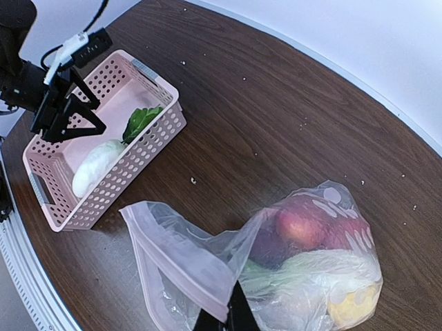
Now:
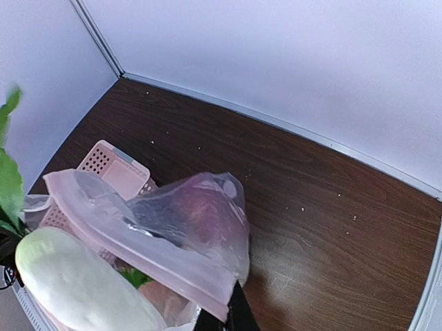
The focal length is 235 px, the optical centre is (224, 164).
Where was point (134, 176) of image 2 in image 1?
[153, 99]
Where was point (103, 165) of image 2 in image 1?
[116, 82]
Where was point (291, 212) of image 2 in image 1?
[351, 183]
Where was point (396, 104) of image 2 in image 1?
out of view
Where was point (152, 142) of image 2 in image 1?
[183, 63]
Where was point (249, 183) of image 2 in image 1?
[304, 134]
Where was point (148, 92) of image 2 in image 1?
[185, 9]
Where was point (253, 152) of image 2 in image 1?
[312, 98]
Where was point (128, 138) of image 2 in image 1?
[152, 56]
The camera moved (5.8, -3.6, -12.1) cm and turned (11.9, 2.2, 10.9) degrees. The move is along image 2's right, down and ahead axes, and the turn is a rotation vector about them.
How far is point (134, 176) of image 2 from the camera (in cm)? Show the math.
Match in image 1: (153, 99)
Lens distortion: too large to triangulate
Estimated depth ~ 56.0 cm
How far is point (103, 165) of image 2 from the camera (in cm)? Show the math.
Match in image 1: (116, 82)
Lens distortion: too large to triangulate
Estimated depth ~ 57.2 cm
